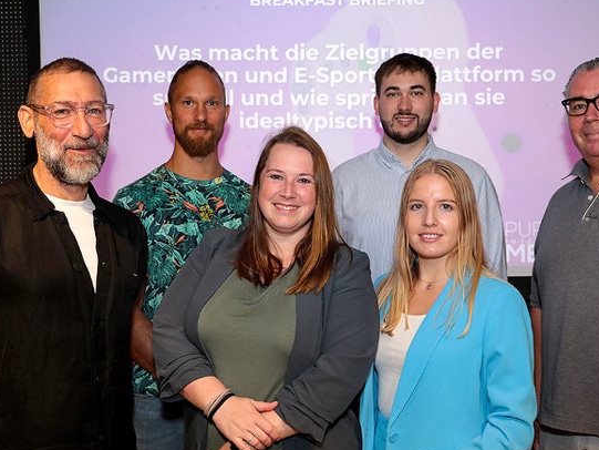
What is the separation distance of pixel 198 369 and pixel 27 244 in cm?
69

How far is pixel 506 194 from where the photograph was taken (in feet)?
13.0

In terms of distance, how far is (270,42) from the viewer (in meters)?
4.01

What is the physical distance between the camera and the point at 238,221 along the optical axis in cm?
301

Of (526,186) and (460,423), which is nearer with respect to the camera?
(460,423)

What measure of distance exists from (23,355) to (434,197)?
1359 mm

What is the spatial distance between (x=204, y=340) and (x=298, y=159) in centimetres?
63

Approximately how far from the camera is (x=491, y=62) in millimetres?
3943

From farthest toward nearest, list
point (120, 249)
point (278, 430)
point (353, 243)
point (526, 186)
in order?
point (526, 186) > point (353, 243) > point (120, 249) > point (278, 430)

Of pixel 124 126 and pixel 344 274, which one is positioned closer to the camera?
pixel 344 274

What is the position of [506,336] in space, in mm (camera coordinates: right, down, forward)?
(584, 314, 1916)

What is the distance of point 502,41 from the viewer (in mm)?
3934

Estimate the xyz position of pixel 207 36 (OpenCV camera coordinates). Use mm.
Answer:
(-534, -1100, 4018)

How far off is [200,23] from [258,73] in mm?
442

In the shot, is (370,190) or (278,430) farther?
(370,190)

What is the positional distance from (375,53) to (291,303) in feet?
7.64

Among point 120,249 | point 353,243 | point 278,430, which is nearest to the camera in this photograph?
point 278,430

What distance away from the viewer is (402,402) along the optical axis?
78.7 inches

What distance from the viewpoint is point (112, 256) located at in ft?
7.66

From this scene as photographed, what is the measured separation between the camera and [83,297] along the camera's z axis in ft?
7.27

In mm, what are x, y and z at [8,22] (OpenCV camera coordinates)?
(-1740, -1208, 4159)

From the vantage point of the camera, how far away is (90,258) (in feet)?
7.56

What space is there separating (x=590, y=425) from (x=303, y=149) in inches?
54.9
